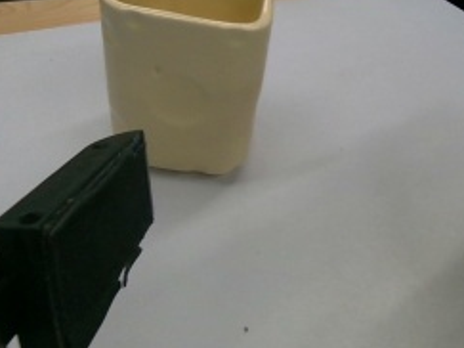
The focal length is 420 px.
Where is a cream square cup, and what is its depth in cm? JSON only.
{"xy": [186, 0], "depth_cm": 25.8}
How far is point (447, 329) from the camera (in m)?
0.217
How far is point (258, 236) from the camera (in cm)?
23.8
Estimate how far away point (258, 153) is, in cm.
28.6
